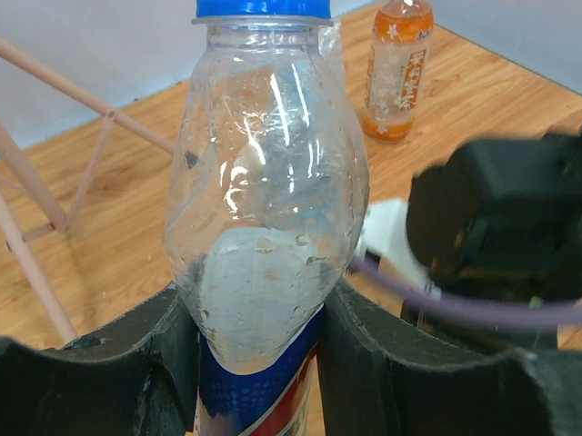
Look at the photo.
What's the depth to the point at <303, 175>?
A: 16cm
B: 8cm
C: 32cm
B
distance camera the point at <211, 406>
A: 5cm
B: 7cm
C: 11cm
D: 3cm
C
What's the distance to the point at <315, 219> from the camera position?
A: 9cm
B: 13cm
A
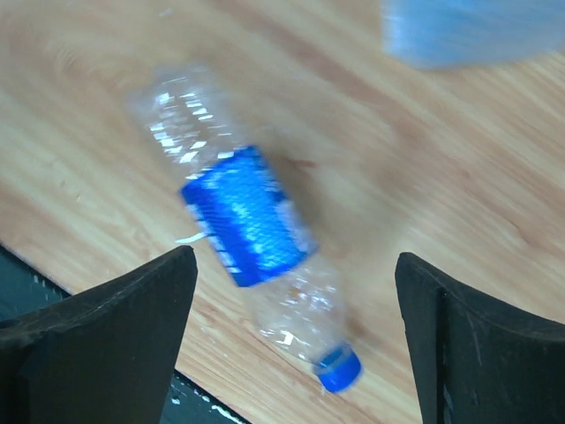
What's the depth to the point at <111, 102>?
A: 15cm
B: 29cm
B
distance camera the point at <237, 373>
A: 57cm
B: 31cm
B
What's the distance to the point at <273, 28> from the camera position?
A: 14cm
B: 25cm
C: 47cm
D: 88cm
B
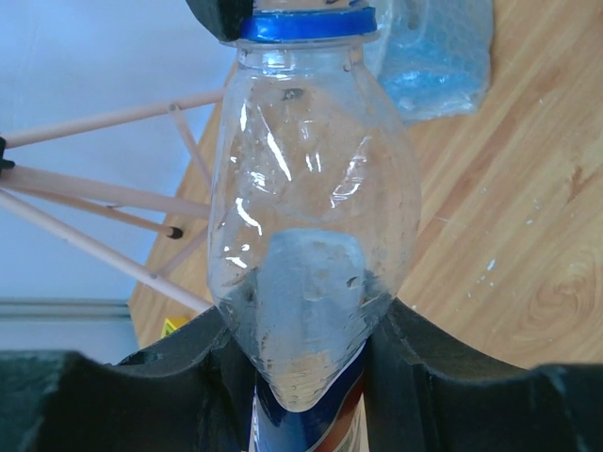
What's the depth to the point at <517, 211>?
A: 57cm
B: 27cm
B
distance camera the point at <192, 363>
A: 1cm
B: 2cm
C: 7cm
D: 4cm
C
What's the distance to the point at <13, 324> from the camera position?
A: 46cm
B: 69cm
C: 103cm
B
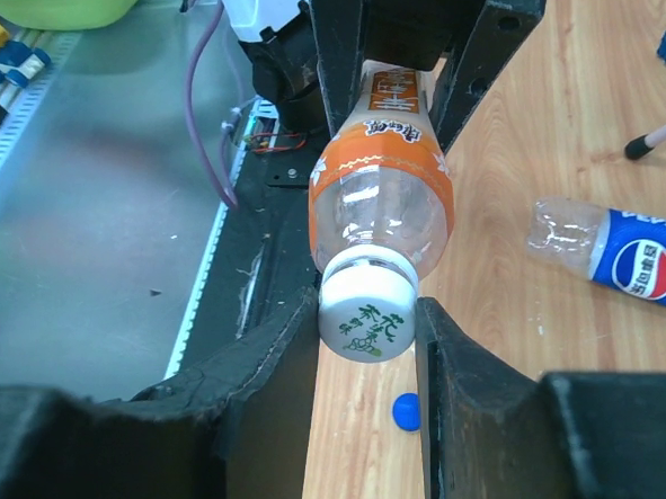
What's the depth to the point at <317, 26>?
A: 18cm
B: 34cm
A
distance camera the point at <271, 407>
A: 5cm
B: 9cm
B
What's the distance to the point at <203, 322> from the camera position?
A: 50cm
B: 18cm
C: 30cm
D: 83cm
A
